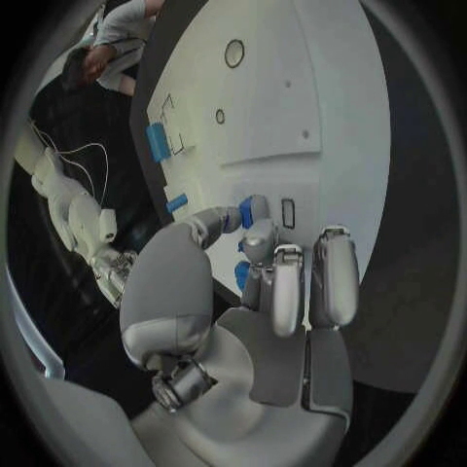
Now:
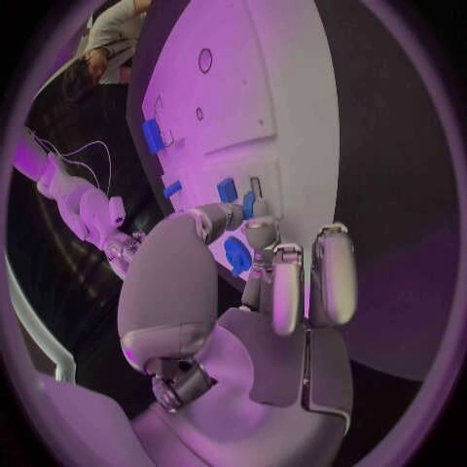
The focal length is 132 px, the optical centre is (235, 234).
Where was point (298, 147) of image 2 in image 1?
[344, 169]
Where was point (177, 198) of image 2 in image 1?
[181, 214]
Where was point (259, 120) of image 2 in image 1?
[303, 132]
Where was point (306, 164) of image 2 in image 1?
[351, 190]
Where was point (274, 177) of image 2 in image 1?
[313, 201]
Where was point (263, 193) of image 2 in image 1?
[296, 218]
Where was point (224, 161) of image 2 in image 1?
[247, 175]
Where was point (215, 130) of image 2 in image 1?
[240, 138]
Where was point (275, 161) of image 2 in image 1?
[316, 183]
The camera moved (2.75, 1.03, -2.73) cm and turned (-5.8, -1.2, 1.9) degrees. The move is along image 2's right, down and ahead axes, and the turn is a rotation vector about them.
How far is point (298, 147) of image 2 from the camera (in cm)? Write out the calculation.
In image 1: (344, 169)
Lens distortion: too large to triangulate
Depth by eye ≈ 9.4 cm
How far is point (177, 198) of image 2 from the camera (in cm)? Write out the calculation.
In image 1: (181, 214)
Lens distortion: too large to triangulate
Depth by eye ≈ 31.2 cm
